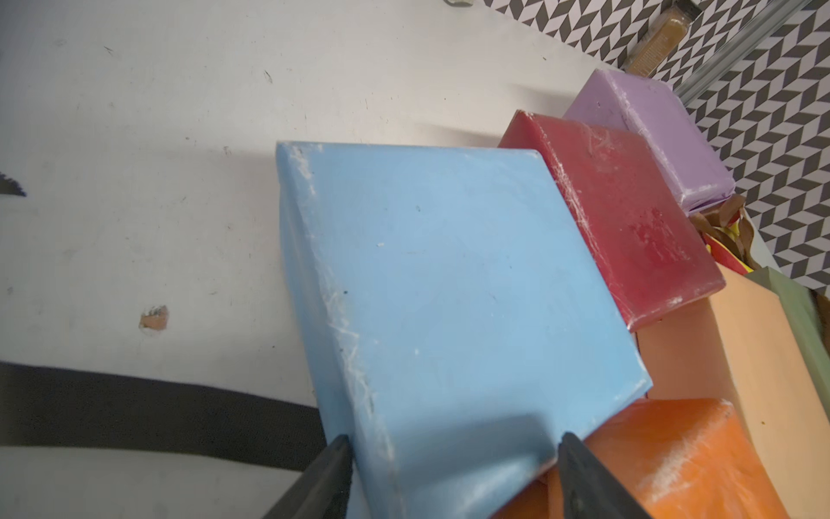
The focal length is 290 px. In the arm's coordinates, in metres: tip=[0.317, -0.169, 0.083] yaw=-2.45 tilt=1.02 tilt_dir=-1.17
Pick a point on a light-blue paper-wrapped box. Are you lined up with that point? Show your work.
Light-blue paper-wrapped box: at (471, 352)
Spot straight below the gripper: (431, 435)
Error right in the picture ~ 0.011 m
Error up in the picture ~ 0.024 m
Picture right, in the arm's axes = (cos(yaw), sin(yaw)) = (cos(-2.45), sin(-2.45)) = (-0.770, -0.638)
Picture up, in the arm's axes = (-sin(yaw), cos(yaw)) = (0.638, -0.770)
Move = error right * picture right + error up * picture up = 0.011 * (-0.770, -0.638) + 0.024 * (0.638, -0.770) = (0.007, -0.025) m
Target = tip + move = (0.317, -0.169) + (0.007, -0.025) = (0.324, -0.194) m
Distance to move = sqrt(0.007**2 + (-0.025)**2) = 0.026 m
Lined up (within 0.02 m)? 0.026 >= 0.02, so no
